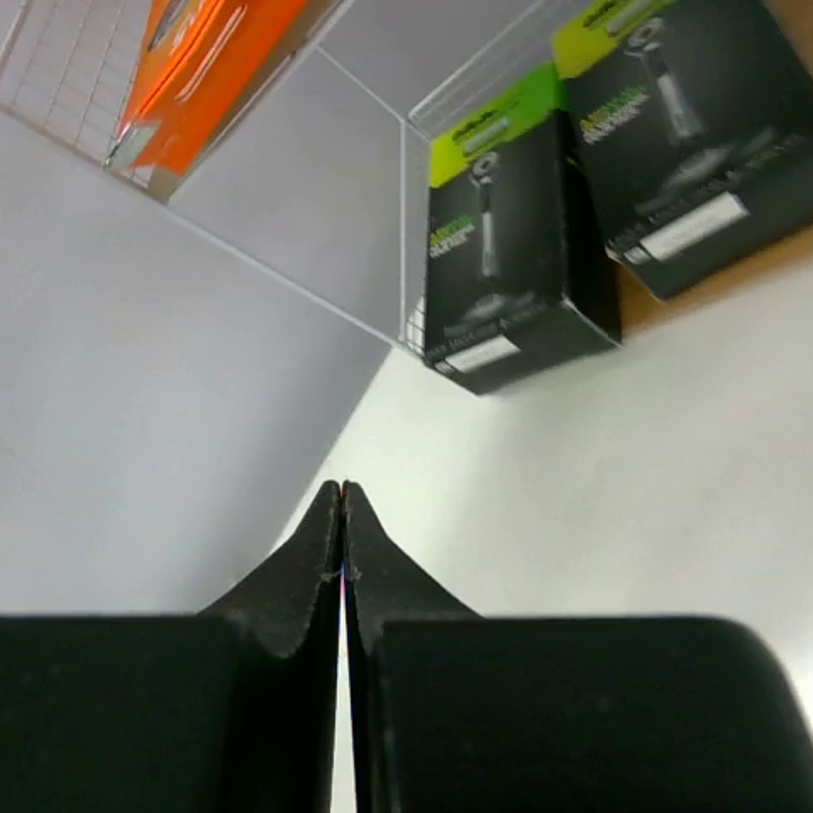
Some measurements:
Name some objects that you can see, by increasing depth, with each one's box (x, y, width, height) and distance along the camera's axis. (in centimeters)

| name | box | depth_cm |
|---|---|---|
| orange box | [108, 0, 204, 174] | 20.2 |
| black and green box | [423, 64, 197, 331] | 35.3 |
| white wire rack | [401, 298, 24, 58] | 39.4 |

